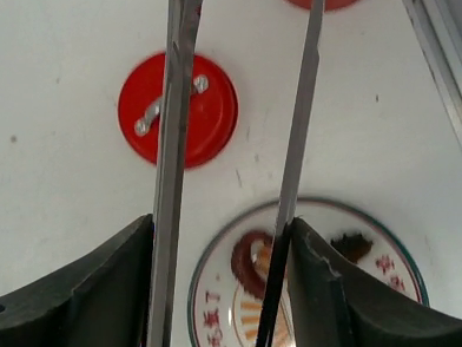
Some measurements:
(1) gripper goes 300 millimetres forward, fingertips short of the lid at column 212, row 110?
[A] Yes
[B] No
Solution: B
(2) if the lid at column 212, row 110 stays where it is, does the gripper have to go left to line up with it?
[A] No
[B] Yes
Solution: B
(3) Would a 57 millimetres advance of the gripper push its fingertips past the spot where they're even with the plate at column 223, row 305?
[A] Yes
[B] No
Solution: B
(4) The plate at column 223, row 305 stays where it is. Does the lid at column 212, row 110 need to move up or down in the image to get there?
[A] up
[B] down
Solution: B
